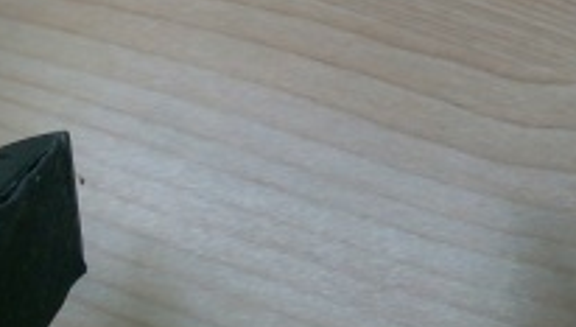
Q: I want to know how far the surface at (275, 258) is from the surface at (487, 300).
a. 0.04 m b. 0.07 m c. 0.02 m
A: a.
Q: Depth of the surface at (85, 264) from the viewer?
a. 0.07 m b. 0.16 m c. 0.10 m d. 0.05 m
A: c.
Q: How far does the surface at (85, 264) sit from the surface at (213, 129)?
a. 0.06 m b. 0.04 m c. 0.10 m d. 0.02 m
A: b.
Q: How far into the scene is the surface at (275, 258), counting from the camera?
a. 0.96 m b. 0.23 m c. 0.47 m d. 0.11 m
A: d.
